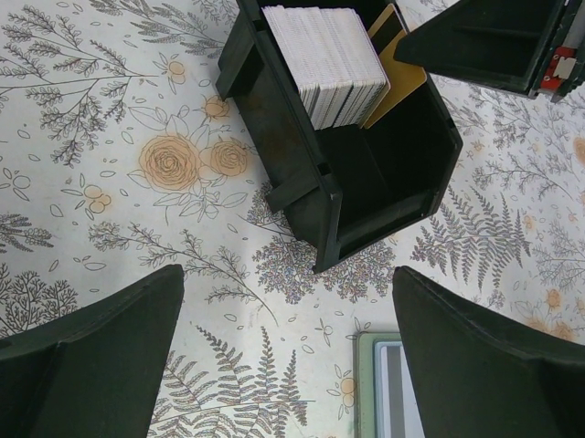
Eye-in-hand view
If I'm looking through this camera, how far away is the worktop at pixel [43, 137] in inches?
9 inches
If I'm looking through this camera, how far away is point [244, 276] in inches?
10 inches
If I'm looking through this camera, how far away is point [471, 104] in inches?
16 inches
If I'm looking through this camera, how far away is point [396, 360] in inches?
11 inches
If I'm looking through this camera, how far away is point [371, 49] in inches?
10 inches
